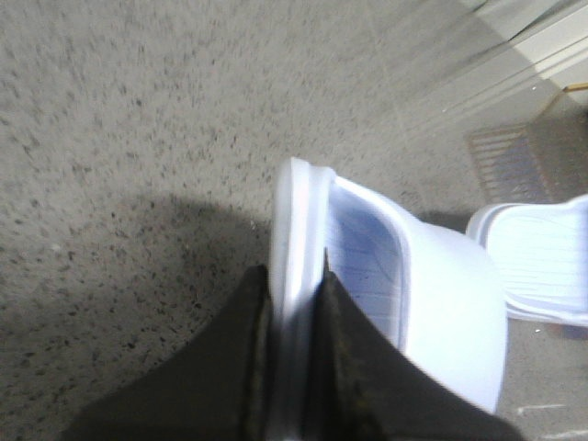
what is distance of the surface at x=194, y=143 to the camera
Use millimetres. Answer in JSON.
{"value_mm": 233}
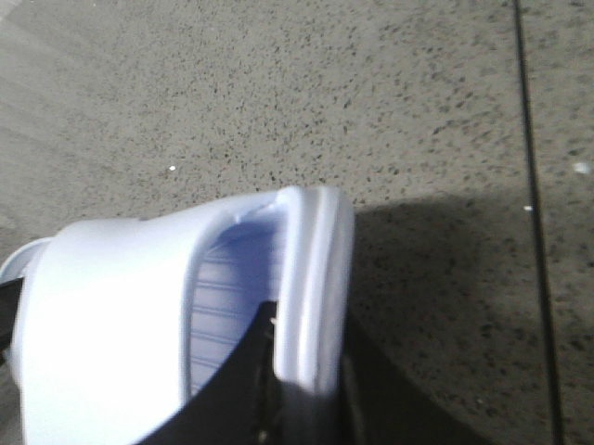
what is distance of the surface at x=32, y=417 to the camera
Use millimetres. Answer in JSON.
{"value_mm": 170}
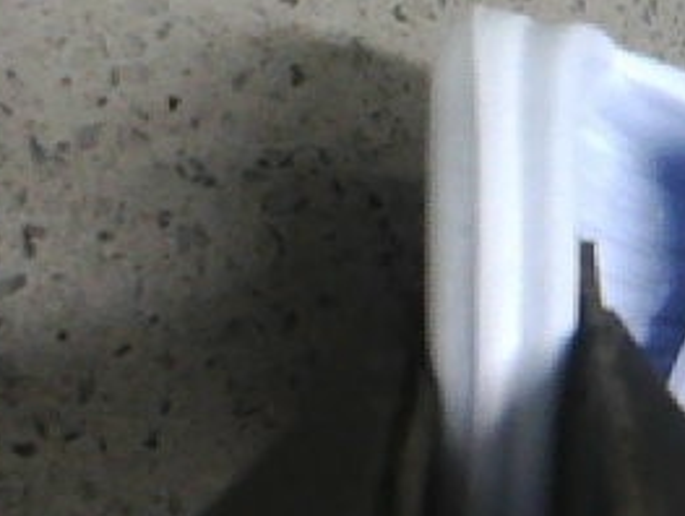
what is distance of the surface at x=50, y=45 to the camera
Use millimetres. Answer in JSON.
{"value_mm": 148}
